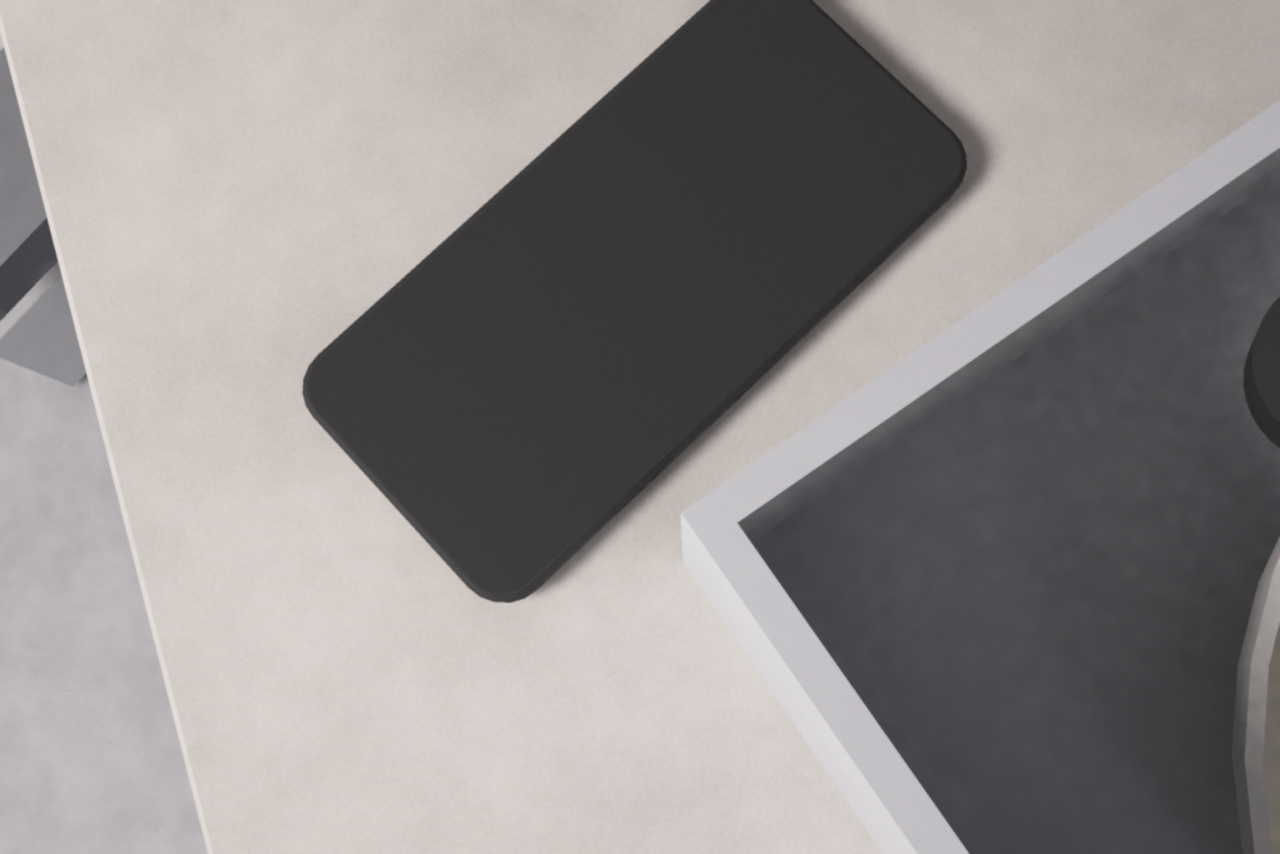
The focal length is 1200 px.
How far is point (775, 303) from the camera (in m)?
0.281
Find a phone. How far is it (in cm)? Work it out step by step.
Pixel: (631, 286)
Opposite edges: (392, 504), (874, 59)
Span in the image = sqrt((874 - 392)^2 + (504 - 59)^2) = 656 px
Real span: about 15.6 cm
Depth = focal length * real span / span in the image = 1200 * 15.6 / 656 = 28.5 cm
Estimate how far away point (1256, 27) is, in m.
0.296
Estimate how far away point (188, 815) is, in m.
1.157
